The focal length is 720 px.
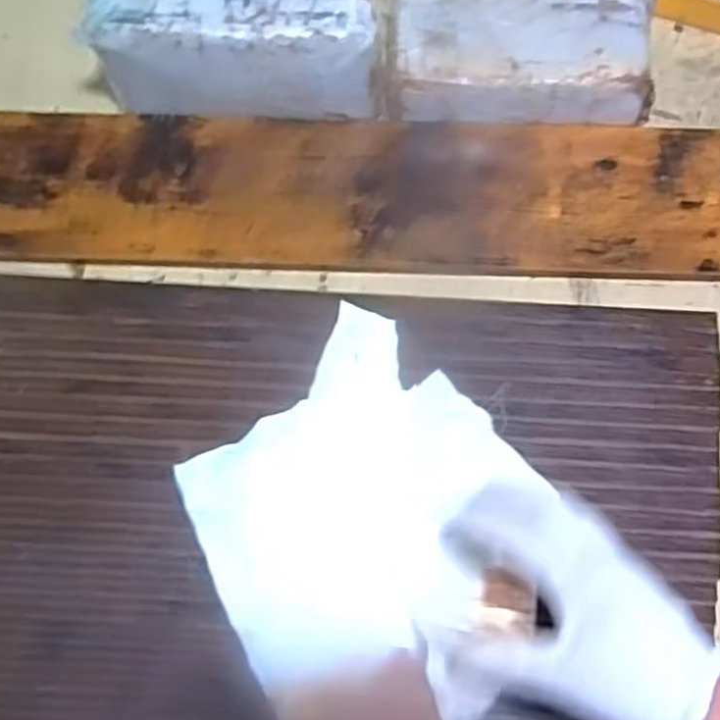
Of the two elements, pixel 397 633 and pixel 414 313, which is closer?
pixel 397 633

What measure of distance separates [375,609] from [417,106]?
15.83 inches

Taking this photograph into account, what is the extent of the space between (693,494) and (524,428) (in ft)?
0.409

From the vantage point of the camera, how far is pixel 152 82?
2.039 feet

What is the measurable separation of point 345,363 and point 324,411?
0.136ft

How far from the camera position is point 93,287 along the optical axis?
557 mm

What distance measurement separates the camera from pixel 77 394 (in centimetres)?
52.7

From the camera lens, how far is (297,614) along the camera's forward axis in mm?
452

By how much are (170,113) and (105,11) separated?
3.30 inches

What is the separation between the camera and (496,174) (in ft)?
2.024

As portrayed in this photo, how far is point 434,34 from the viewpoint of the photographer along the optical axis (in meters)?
0.624

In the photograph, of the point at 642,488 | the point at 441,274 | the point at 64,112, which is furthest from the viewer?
the point at 64,112

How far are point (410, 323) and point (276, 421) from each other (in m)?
0.121

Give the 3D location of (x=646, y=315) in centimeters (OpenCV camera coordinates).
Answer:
(21.1, -3.0, 52.9)

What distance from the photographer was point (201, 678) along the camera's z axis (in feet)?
1.452

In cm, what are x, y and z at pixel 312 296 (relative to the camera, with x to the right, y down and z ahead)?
(-3.4, -4.3, 54.7)

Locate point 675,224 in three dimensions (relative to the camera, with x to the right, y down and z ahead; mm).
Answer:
(256, -106, 594)

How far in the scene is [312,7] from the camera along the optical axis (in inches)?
22.99

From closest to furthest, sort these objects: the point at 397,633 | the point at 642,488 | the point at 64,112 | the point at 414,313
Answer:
the point at 397,633 → the point at 642,488 → the point at 414,313 → the point at 64,112

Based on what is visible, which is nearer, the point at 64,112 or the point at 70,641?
the point at 70,641

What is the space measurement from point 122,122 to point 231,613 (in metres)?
0.429

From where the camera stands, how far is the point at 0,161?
0.651 metres
